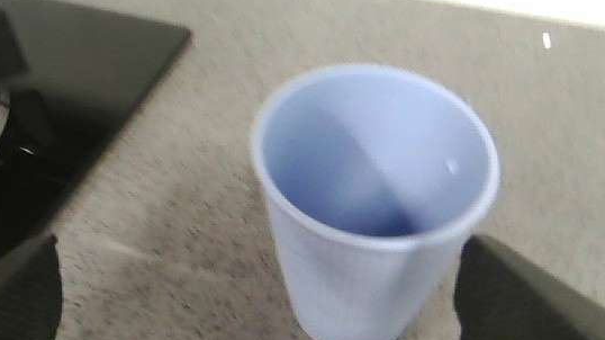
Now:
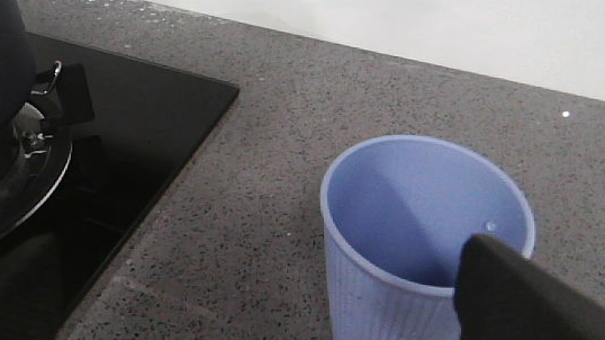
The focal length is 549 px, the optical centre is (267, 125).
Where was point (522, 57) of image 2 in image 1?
out of view
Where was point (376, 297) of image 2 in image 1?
[319, 257]
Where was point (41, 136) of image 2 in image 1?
out of view
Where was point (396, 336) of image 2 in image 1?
[347, 296]
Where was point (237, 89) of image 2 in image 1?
[191, 32]
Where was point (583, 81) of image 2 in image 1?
[565, 3]
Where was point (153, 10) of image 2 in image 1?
out of view
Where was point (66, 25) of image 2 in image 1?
out of view
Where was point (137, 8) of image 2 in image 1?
out of view
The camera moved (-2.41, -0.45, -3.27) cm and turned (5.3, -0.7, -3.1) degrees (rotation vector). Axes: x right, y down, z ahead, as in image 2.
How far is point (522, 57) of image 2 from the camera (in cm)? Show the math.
In image 1: out of view, so can't triangulate
Depth ≈ 44.0 cm
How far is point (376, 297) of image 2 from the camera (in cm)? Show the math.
In image 1: (319, 257)
Lens distortion: small
With the camera's turn undone = (319, 257) rotated by (-5.3, 0.7, 3.1) degrees = (318, 315)
Shift in x = 318 - 376 = -58 px
Pixels from centre = 318 - 267 = 51 px
Depth = (focal length × move right - pixels from centre × move ahead) / shift = (549 × (-2.41) - 51 × (-3.27)) / (-58) = (-1323.09 - (-166.77)) / (-58) = -1156.32 / (-58) = 19.9 cm
